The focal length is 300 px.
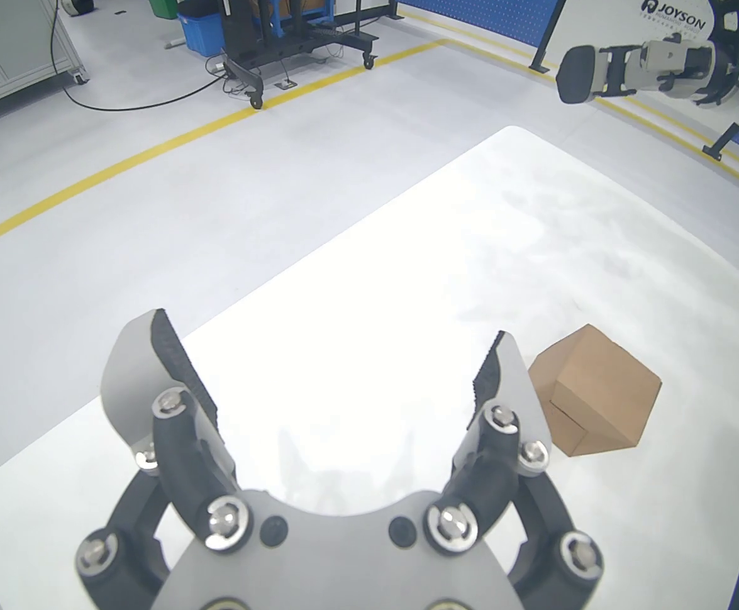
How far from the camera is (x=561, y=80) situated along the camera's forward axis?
36.1cm

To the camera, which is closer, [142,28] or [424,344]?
[424,344]

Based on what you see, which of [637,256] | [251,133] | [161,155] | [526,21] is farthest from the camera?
[526,21]

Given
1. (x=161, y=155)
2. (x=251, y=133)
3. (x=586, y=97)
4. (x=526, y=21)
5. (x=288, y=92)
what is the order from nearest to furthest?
(x=586, y=97)
(x=161, y=155)
(x=251, y=133)
(x=288, y=92)
(x=526, y=21)

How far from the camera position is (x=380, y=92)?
2023 millimetres

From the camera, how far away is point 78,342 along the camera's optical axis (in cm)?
89.0

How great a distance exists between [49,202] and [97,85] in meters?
1.296

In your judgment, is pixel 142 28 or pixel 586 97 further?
pixel 142 28

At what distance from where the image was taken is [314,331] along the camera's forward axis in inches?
13.38

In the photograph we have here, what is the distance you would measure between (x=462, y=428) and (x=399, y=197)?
0.346 metres

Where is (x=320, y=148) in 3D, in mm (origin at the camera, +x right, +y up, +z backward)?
(-262, 839, -1616)

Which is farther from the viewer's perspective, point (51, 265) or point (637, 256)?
point (51, 265)

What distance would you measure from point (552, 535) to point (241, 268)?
1.215 metres

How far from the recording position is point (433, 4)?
2.678m

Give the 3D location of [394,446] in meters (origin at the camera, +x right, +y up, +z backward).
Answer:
(0.025, -0.137, -0.287)

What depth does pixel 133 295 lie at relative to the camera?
3.330 feet

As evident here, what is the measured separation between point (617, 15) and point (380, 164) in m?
2.032

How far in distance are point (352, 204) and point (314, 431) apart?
1.262 metres

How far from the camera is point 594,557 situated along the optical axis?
64 millimetres

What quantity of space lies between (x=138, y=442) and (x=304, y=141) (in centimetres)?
184.5

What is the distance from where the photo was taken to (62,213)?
3.909 feet

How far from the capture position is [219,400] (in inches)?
11.12

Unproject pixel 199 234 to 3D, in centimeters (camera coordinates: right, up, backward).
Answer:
(-71.0, 29.9, -120.8)
